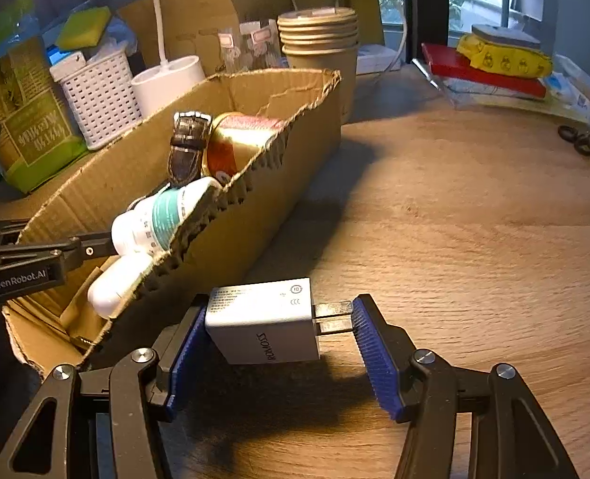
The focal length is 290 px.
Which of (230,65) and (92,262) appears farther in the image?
(230,65)

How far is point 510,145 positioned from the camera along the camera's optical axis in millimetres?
225

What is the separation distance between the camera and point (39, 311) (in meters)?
0.135

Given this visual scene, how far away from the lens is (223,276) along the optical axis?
5.63 inches

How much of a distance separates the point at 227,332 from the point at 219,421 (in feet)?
0.208

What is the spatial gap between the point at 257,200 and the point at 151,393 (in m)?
0.104

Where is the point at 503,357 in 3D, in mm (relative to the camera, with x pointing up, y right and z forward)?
(-65, 113, 118)

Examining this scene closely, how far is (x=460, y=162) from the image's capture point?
218 millimetres

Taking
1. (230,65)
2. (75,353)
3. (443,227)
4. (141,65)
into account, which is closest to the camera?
(75,353)

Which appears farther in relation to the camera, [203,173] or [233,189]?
[203,173]

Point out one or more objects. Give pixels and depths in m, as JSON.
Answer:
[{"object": "box", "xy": [239, 220], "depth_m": 0.137}, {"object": "white plug charger", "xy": [267, 325], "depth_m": 0.098}]

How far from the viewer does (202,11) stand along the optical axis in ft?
0.808

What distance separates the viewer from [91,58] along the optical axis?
0.792ft

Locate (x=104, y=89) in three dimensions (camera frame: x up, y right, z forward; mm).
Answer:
(188, -241, 276)

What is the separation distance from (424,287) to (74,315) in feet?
0.762

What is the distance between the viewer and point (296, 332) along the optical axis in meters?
0.101

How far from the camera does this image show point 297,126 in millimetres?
154

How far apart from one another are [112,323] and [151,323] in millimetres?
21
